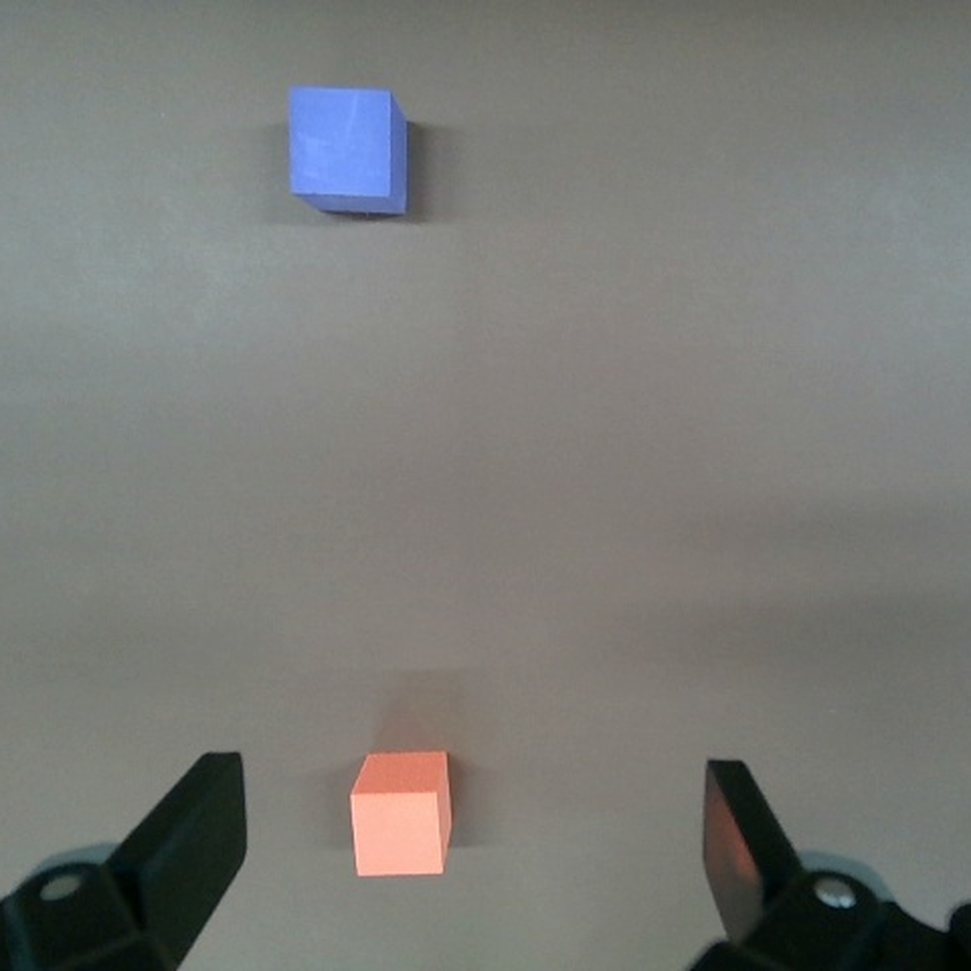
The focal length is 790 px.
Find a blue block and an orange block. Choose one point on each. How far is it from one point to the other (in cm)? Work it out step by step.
Blue block: at (346, 130), depth ≈ 45.7 cm
Orange block: at (399, 789), depth ≈ 54.4 cm
Difference across the image ≈ 42.1 cm
Depth difference = 54.4 - 45.7 = 8.7 cm
Straight-line distance = √(difference across the image² + depth difference²) = √(42.1² + 8.7²) = 43.0 cm
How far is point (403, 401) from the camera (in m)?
0.543
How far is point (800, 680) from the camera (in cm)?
58.4
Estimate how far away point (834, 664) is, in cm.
58.2
